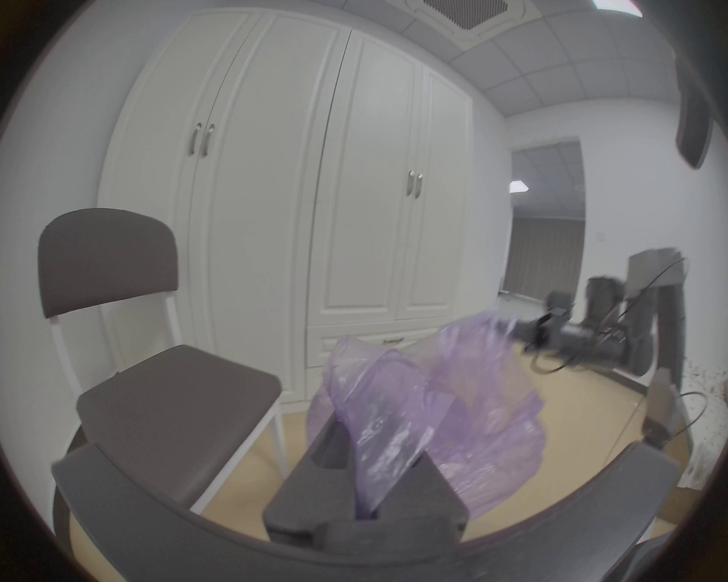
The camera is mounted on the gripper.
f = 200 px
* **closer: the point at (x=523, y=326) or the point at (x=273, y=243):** the point at (x=523, y=326)
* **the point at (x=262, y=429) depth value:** 34.0 cm
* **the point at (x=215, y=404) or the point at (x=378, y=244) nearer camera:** the point at (x=215, y=404)
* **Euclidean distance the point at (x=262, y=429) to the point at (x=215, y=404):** 12.0 cm
